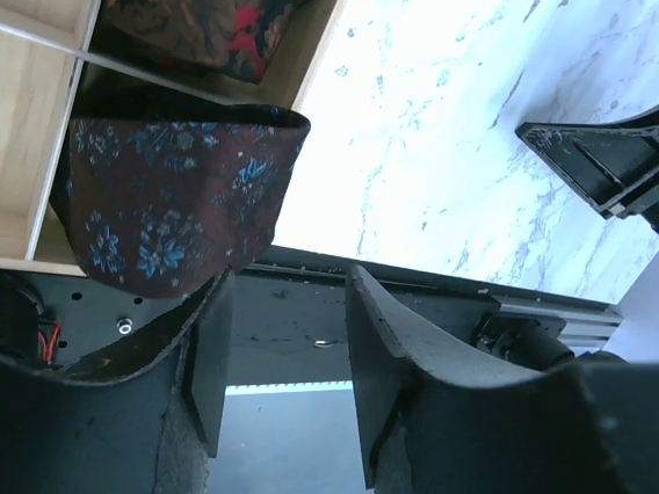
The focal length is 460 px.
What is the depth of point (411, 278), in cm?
46.1
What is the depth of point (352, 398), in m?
0.508
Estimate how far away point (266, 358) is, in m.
0.413
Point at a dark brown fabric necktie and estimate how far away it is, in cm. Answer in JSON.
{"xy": [169, 186], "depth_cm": 17.9}
